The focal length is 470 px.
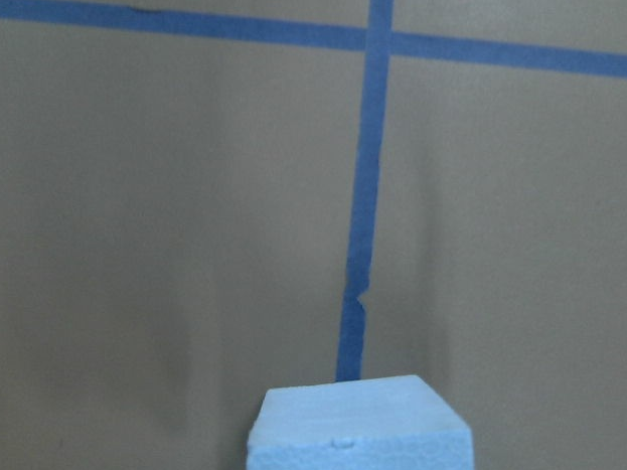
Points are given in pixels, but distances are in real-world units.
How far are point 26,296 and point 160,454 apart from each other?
82 mm

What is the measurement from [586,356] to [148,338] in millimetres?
175

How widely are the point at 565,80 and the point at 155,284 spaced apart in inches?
7.36

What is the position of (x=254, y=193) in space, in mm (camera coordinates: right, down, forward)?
(-24, -17, 188)

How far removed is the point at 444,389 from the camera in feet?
0.609

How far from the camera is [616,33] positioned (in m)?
0.194

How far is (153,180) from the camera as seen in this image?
188 mm

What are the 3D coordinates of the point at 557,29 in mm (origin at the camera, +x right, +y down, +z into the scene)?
(101, -86, 193)

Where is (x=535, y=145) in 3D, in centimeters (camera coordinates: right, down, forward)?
(9.1, -3.7, 19.1)

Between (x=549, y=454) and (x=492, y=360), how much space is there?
4.3 cm

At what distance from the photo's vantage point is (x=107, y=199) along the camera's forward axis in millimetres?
187

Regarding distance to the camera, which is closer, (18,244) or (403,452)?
(403,452)

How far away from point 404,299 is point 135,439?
11.9 centimetres

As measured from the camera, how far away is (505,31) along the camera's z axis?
19.3cm

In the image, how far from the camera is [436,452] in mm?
114

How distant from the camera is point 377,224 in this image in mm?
189

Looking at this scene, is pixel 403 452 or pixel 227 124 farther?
pixel 227 124

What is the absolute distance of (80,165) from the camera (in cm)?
18.8

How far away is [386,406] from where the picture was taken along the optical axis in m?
0.140

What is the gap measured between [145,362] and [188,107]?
0.340ft
